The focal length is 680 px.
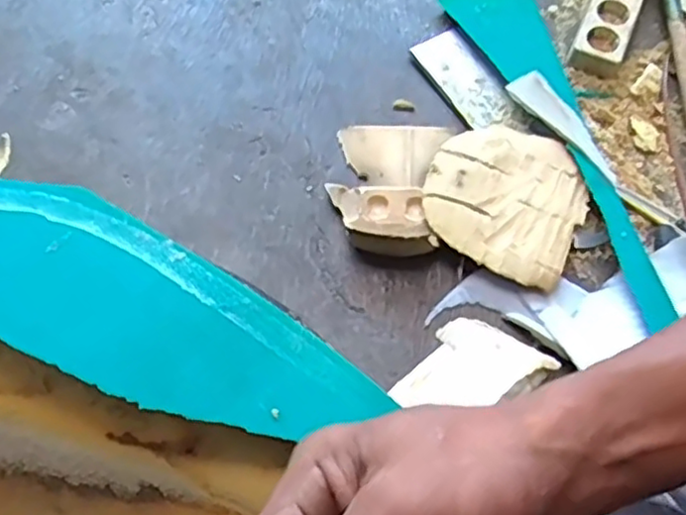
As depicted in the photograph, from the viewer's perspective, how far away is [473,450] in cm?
21.9

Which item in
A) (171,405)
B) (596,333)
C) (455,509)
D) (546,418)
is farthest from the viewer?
(596,333)

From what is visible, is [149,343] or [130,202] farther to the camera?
[130,202]

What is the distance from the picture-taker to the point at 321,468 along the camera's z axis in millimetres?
229

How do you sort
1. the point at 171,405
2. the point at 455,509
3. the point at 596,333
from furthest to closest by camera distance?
the point at 596,333 > the point at 171,405 > the point at 455,509

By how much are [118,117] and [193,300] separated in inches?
18.60

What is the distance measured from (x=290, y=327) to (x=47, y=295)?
4.69 inches

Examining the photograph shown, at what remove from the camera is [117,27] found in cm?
79.1

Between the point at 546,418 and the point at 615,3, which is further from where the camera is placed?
the point at 615,3

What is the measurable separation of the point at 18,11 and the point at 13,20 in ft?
0.045

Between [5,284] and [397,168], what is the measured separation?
46.8 cm

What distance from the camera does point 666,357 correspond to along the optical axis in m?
0.273

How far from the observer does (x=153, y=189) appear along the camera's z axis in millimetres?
711

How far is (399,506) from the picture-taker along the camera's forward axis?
0.658 feet

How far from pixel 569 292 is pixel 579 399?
0.450m

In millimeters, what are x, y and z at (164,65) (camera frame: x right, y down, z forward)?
(-205, -219, 775)

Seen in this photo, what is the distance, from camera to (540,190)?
27.42 inches

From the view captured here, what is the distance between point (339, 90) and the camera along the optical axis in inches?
30.26

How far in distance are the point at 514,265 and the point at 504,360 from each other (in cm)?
9.2

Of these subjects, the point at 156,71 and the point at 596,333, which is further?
the point at 156,71

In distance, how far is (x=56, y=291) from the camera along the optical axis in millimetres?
328

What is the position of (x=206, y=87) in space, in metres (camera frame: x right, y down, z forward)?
(-0.154, -0.192, 0.767)

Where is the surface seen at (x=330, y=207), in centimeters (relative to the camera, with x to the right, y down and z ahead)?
(-1.3, -5.2, 70.4)
